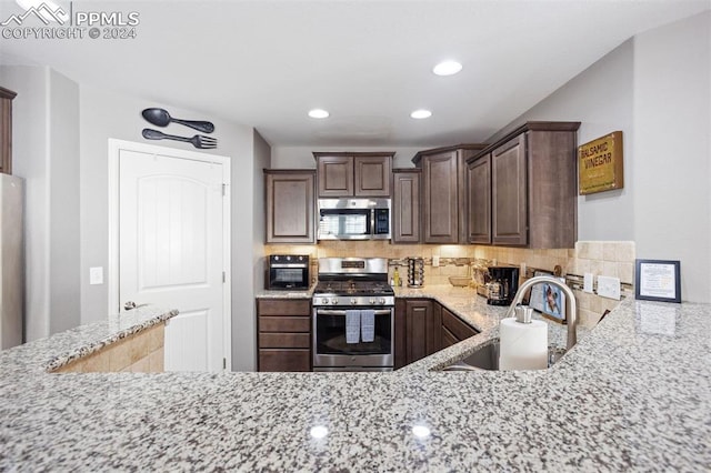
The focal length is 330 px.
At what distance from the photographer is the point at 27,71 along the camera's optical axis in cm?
194

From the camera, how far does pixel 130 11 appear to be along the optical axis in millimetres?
1483

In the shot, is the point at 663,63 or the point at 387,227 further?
the point at 387,227

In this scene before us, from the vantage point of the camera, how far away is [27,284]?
1928 millimetres

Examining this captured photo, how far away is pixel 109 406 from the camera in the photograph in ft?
1.82

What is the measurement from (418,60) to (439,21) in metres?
0.34

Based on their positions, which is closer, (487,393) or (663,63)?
(487,393)

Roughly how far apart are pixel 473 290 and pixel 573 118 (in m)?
1.88

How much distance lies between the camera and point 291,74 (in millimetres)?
2062

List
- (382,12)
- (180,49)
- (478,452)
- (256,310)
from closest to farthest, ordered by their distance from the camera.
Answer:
(478,452), (382,12), (180,49), (256,310)

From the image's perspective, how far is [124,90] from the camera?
229cm

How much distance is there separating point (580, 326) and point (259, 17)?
7.86ft

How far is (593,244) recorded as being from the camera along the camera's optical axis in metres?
1.91

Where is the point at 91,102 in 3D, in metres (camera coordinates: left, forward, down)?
(1.77, 2.23, -0.90)

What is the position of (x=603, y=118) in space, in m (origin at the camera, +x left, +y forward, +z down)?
(-1.36, 1.82, -0.65)

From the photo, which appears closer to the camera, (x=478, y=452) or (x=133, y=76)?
(x=478, y=452)

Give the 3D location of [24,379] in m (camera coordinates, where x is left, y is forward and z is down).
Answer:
(0.68, 0.68, 0.29)

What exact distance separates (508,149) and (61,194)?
2.92 metres

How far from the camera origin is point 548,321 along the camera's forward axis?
2141 mm

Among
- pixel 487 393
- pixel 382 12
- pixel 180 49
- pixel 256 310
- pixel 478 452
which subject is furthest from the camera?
pixel 256 310

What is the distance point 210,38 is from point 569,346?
6.86 feet

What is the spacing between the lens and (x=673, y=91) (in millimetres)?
1545

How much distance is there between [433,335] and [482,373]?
258 cm
